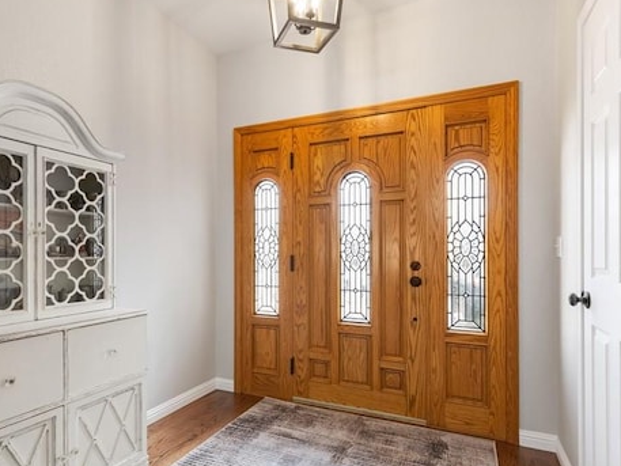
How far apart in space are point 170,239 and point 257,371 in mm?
1364

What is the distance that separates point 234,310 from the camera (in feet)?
11.3

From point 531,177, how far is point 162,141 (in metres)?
2.55

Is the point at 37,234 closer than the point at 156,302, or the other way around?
the point at 37,234

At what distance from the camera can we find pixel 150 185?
9.20 ft

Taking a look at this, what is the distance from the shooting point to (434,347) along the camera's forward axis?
285cm

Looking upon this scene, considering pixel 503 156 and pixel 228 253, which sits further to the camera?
pixel 228 253

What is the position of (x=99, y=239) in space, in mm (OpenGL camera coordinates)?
(-1166, -38, -2067)

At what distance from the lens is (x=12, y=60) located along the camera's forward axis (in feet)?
6.40

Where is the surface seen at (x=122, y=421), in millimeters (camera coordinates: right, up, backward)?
(-977, -982, -1918)

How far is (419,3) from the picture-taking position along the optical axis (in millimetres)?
3015

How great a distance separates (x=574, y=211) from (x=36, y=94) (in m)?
2.68

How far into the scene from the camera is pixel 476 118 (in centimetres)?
284

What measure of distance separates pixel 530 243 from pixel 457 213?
469mm

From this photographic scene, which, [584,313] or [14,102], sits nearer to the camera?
[14,102]

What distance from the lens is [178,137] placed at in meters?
3.11

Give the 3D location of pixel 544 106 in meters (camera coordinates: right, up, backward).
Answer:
(1.44, 0.78, -2.70)

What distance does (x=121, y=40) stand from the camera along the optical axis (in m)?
2.63

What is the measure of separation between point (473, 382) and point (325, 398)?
42.8 inches

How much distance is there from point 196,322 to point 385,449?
174 centimetres

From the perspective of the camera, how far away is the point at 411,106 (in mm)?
2987

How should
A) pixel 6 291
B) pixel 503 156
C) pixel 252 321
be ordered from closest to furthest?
1. pixel 6 291
2. pixel 503 156
3. pixel 252 321

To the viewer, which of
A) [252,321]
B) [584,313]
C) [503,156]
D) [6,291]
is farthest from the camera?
[252,321]
